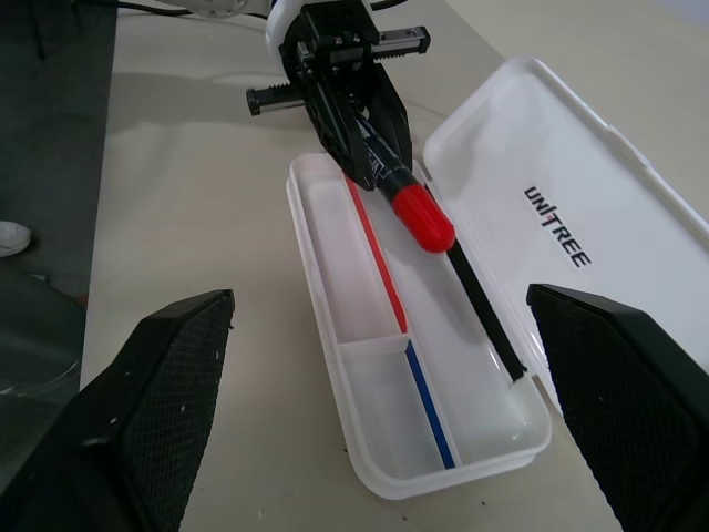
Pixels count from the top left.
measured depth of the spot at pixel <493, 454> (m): 0.193
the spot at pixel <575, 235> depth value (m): 0.225
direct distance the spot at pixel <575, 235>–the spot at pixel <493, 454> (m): 0.118
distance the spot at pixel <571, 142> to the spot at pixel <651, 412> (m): 0.207
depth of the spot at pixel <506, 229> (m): 0.256
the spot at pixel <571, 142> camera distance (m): 0.234
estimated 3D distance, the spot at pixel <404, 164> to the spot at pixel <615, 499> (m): 0.185
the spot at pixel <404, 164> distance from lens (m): 0.231
